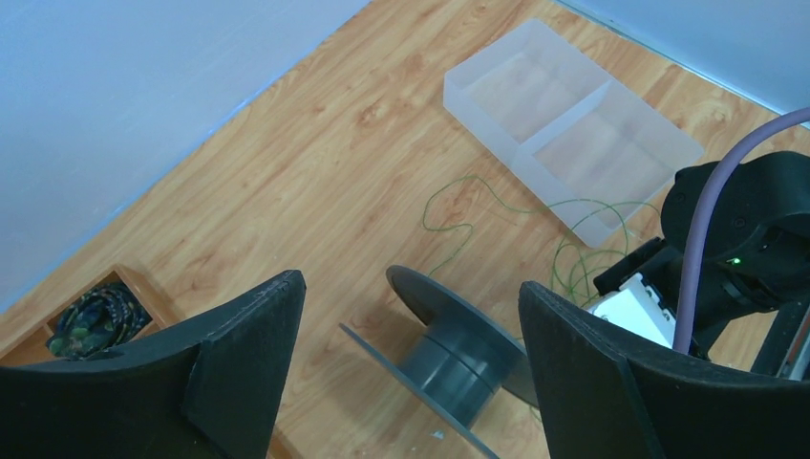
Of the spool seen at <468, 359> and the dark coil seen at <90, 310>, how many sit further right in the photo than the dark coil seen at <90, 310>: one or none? one
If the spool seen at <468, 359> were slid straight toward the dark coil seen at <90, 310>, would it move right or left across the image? left
